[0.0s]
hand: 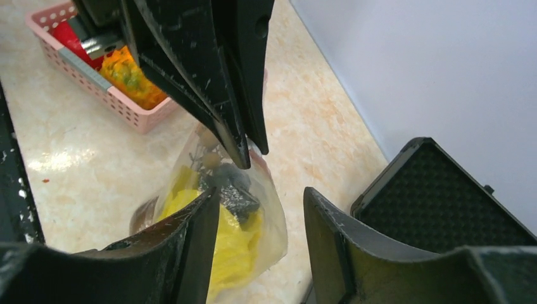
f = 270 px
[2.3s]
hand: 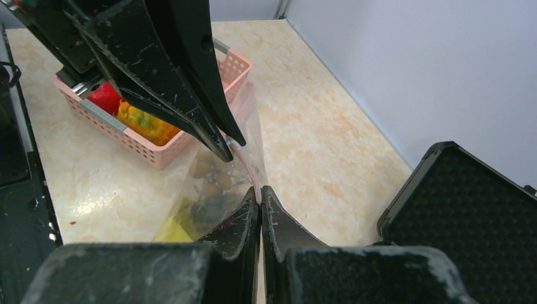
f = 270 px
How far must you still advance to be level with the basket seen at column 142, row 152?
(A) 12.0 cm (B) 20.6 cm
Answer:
B
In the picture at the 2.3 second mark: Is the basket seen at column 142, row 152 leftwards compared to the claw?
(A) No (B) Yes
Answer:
B
